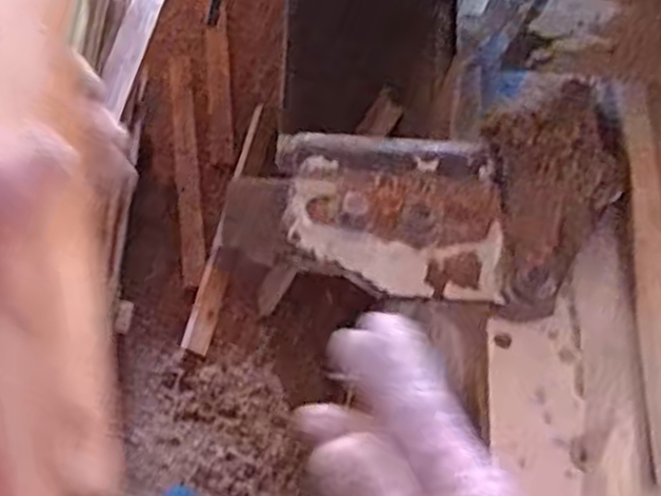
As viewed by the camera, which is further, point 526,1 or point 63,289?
point 526,1

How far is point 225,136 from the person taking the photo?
155.1 cm

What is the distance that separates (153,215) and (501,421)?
1077 mm

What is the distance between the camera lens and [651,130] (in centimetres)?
61.9

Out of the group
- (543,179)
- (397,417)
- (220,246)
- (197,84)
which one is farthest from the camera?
(197,84)

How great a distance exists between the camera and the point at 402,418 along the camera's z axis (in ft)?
1.150

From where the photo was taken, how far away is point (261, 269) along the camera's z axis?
1.436 metres

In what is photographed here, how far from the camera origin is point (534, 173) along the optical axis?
589 millimetres

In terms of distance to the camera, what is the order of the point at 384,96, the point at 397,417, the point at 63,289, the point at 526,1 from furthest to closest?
the point at 384,96, the point at 526,1, the point at 397,417, the point at 63,289

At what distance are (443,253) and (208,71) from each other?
44.62 inches

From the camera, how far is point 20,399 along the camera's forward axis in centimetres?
29.7

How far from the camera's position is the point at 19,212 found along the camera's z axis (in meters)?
0.290

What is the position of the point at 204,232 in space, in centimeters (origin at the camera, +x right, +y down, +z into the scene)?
(-22.6, -2.8, 144.8)

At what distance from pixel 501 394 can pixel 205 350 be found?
916 mm

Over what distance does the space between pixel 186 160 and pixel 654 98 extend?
40.58 inches

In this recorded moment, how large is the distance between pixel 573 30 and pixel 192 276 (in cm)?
101.6

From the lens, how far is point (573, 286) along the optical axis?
589 mm

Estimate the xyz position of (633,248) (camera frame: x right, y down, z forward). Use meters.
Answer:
(0.204, -0.001, 0.592)

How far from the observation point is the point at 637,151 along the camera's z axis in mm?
615

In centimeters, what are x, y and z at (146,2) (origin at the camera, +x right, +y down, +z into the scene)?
(-24.0, -32.1, 103.5)

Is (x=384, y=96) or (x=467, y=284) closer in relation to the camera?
(x=467, y=284)

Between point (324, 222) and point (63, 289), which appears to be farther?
point (324, 222)

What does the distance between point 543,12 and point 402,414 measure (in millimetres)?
283
